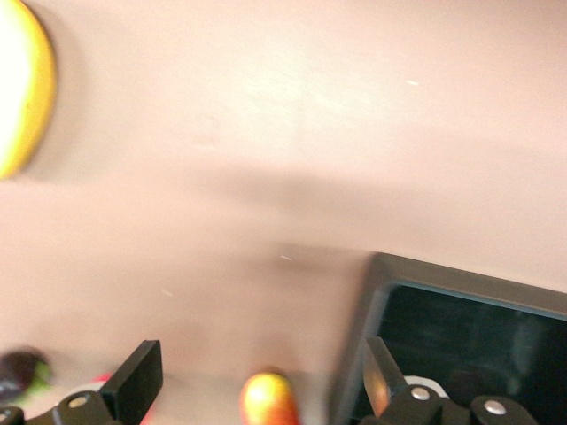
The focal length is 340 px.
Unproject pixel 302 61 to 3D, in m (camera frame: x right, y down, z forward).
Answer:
(0.016, -0.153, 0.337)

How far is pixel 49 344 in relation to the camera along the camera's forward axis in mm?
421

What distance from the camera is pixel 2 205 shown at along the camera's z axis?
15.06 inches

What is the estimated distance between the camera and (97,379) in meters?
0.429

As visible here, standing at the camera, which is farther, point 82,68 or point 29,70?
point 82,68

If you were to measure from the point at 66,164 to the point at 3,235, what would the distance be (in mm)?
118

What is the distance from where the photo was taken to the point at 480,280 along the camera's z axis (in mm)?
348

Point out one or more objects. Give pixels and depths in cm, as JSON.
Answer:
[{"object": "banana", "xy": [18, 88], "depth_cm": 32.8}]

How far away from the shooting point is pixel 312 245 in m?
0.381

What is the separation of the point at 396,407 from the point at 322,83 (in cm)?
30.7

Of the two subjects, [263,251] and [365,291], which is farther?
[263,251]

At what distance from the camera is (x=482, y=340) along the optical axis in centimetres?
39.5

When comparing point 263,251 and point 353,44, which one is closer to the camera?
point 353,44

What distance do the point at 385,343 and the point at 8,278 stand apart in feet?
1.482

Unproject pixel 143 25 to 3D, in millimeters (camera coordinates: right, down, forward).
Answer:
(-141, -189, 336)

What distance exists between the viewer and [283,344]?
16.17 inches

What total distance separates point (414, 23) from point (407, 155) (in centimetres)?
12.5

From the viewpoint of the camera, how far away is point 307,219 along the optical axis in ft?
1.228
